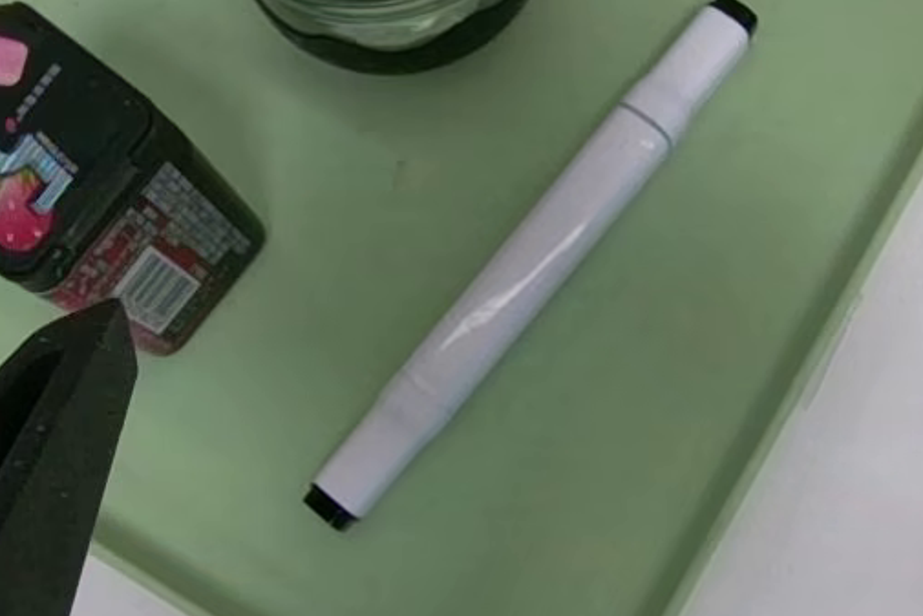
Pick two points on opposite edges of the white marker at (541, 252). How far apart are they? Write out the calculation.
Physical span ≈ 15.3 cm
Endpoints: (323, 518), (744, 5)
Span in pixels = √((744 - 323)² + (518 - 5)²) = 664 px
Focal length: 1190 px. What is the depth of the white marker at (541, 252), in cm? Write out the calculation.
Distance = focal length · physical span / span in pixels = 1190 · 15.3 / 664 = 27.4 cm
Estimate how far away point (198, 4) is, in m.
0.301
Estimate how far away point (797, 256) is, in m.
0.279
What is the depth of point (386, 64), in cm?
27.3
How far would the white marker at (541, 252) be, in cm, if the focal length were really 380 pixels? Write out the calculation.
Distance = focal length · physical span / span in pixels = 380 · 15.3 / 664 = 8.8 cm
